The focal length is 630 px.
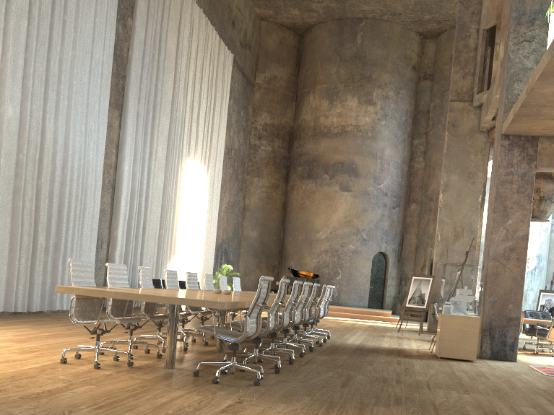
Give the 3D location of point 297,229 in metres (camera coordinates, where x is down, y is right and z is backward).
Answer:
(0.90, 0.82, -25.94)

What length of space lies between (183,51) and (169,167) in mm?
3268

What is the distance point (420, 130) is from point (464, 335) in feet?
58.8

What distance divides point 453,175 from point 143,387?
14.5 metres

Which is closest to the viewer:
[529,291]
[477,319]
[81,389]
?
[81,389]

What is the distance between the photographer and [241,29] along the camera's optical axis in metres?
24.2

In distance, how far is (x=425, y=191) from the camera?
26075 mm

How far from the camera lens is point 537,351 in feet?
43.0

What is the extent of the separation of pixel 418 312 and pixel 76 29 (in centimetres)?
1015

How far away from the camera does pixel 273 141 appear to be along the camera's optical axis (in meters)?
26.8

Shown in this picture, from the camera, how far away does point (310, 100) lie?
1042 inches

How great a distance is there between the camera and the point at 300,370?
703cm

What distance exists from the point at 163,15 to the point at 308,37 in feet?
38.5

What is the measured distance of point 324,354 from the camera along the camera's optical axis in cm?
911

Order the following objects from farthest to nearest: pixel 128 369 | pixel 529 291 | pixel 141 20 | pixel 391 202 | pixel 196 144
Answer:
pixel 391 202, pixel 529 291, pixel 196 144, pixel 141 20, pixel 128 369

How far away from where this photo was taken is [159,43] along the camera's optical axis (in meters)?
16.4

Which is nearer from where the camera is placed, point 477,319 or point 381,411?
point 381,411

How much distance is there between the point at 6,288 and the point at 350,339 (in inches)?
251

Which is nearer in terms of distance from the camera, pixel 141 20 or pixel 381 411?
pixel 381 411

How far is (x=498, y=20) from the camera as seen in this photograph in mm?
17726

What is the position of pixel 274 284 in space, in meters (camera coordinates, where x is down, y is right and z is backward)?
(3.24, -0.09, -26.74)

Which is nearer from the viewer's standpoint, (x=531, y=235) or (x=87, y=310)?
(x=87, y=310)

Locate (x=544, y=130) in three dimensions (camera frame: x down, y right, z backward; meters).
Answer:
(-1.23, 4.37, -10.72)
